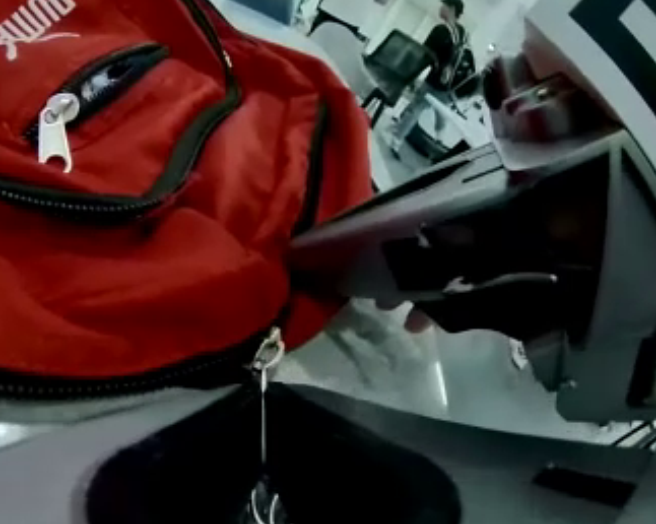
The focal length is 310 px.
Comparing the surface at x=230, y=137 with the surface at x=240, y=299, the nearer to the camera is the surface at x=240, y=299.
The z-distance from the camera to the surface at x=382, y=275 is 0.117 m.
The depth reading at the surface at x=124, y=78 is 0.122 m.
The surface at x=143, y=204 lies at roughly 0.098 m from the camera.
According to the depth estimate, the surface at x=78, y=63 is 0.101 m from the camera.
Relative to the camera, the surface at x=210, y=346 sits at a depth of 0.104 m.
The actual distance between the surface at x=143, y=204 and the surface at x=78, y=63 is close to 0.093 m.
